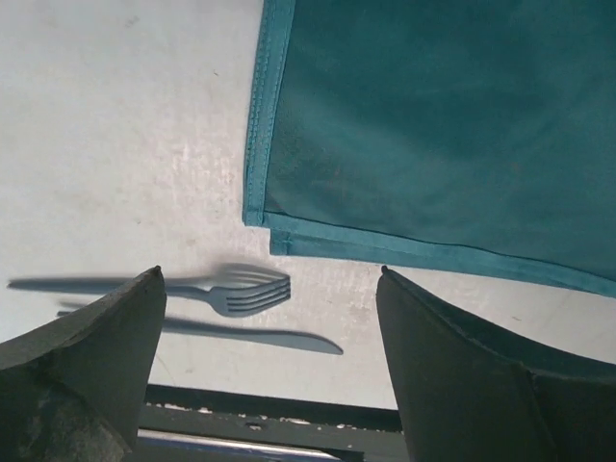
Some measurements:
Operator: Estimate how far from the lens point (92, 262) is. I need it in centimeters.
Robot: 23.8 cm.
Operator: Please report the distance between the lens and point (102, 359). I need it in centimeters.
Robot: It's 9.4 cm away.
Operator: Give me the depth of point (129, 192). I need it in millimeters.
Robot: Point (129, 192) sits about 210 mm away.
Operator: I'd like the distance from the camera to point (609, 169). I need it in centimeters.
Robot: Its depth is about 19.8 cm.
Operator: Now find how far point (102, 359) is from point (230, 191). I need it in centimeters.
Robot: 12.6 cm
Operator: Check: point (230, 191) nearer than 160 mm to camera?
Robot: No.
